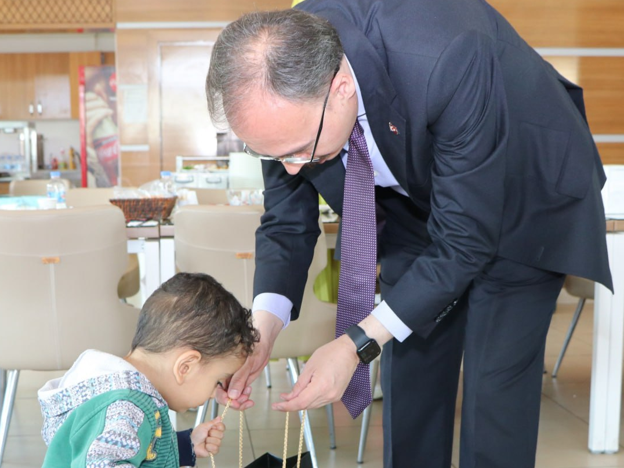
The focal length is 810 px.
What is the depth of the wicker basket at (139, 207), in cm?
271.9
